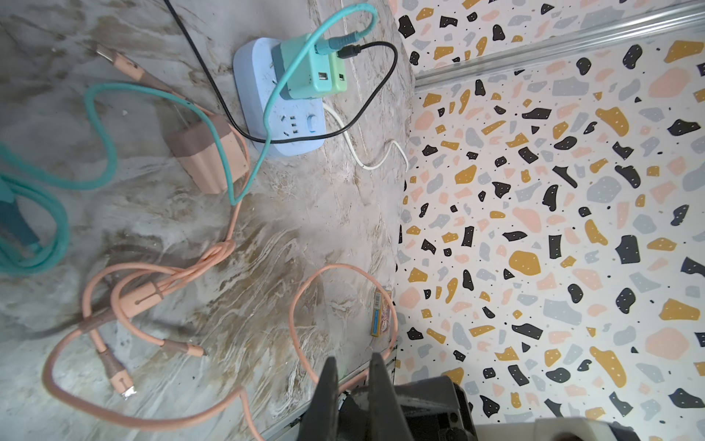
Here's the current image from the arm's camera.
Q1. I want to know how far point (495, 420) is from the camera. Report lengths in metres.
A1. 0.587

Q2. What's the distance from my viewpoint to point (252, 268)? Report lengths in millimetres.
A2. 254

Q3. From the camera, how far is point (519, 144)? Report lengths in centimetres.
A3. 63.8

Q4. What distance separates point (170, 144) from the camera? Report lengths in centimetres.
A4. 18.0

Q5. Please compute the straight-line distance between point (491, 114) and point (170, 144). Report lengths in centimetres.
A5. 75.3

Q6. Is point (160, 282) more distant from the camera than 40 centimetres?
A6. no

